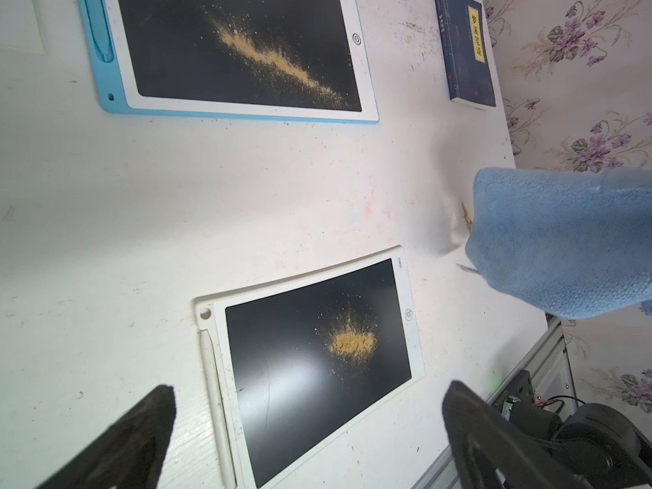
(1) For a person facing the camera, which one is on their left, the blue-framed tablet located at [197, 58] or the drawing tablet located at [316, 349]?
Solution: the drawing tablet
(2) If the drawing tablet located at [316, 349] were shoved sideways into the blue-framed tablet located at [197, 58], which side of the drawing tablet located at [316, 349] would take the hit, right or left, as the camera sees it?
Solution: left
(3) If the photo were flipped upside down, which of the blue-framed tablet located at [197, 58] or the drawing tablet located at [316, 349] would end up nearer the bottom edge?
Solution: the blue-framed tablet
